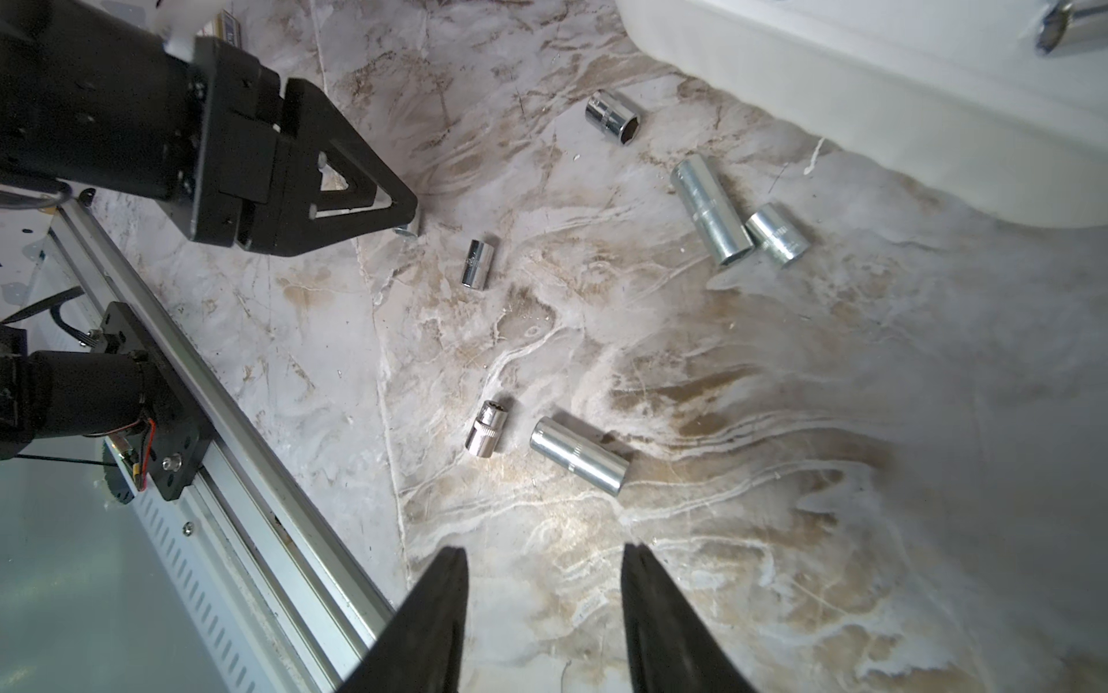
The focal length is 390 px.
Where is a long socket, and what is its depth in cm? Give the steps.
Location: (577, 455)
Edge pixels: (534, 429), (623, 480)
Apparent size = √((623 - 534)² + (480 - 429)²) = 103 px
Physical size ≈ 4.8 cm
Depth = focal length × physical size / apparent size = 390 × 4.8 / 103 = 18.2 cm
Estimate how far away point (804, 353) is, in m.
0.165
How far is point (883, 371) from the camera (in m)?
0.154
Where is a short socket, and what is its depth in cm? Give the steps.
Location: (486, 428)
Edge pixels: (475, 456), (496, 403)
Apparent size = √((496 - 475)² + (456 - 403)²) = 57 px
Physical size ≈ 2.8 cm
Depth = focal length × physical size / apparent size = 390 × 2.8 / 57 = 19.2 cm
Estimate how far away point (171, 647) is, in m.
0.310
